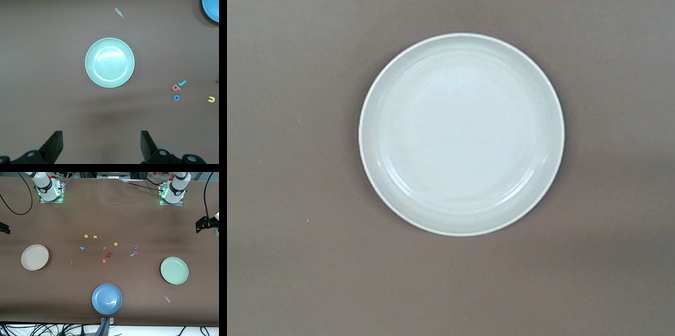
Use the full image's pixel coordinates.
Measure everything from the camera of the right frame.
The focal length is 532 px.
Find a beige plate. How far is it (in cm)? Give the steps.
Location: (461, 134)
Opposite edges: (359, 134), (564, 134)
Size in the image = 564 - 359 = 205 px
Real size ≈ 20.0 cm
Distance from the camera = focal length × real size / size in the image = 532 × 20.0 / 205 = 51.9 cm
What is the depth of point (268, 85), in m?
0.53
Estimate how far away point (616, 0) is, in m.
0.50
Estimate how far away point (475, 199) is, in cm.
54.7
